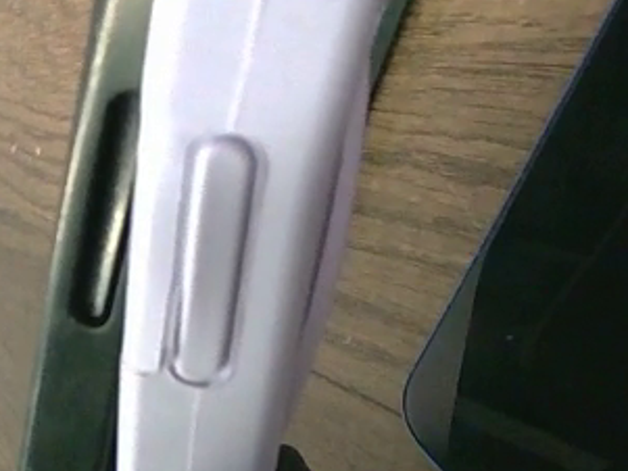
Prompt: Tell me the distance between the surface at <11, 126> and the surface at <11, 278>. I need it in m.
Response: 0.072 metres

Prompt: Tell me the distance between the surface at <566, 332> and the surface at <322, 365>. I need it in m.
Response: 0.075 metres

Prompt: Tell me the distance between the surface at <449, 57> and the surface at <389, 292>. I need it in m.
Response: 0.058 metres

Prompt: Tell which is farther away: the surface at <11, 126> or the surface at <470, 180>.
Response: the surface at <11, 126>

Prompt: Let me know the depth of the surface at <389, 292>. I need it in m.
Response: 0.204 metres

